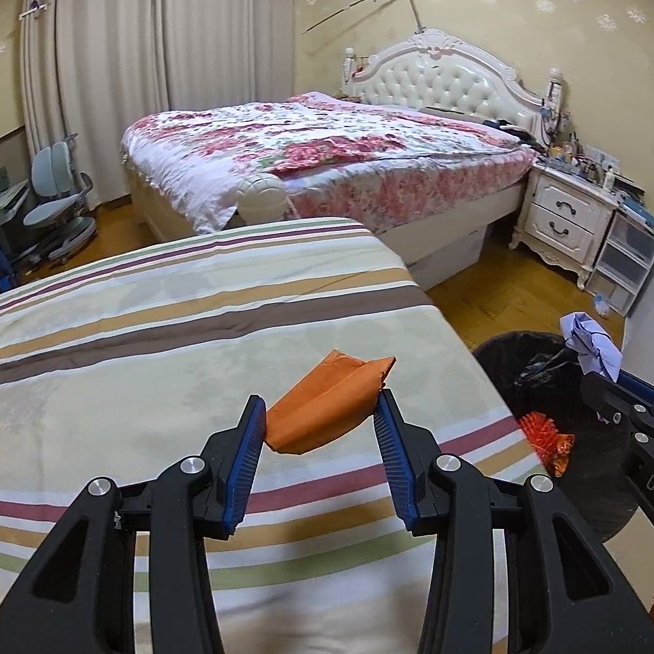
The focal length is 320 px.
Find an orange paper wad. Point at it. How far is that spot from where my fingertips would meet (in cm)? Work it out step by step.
Where the fingertips would meet: at (318, 408), depth ≈ 13.1 cm
Orange paper wad: at (328, 407), depth ≈ 11.3 cm
Forward = object depth - fingertip depth = 11.3 - 13.1 = -1.8 cm
Right of the fingertips ≈ 0.4 cm
Down from the fingertips ≈ -0.5 cm
Distance = √(forward² + right² + down²) = √((-1.8)² + 0.4² + (-0.5)²) = 1.9 cm
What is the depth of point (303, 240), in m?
0.36
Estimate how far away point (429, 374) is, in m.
0.22
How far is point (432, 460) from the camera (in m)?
0.08
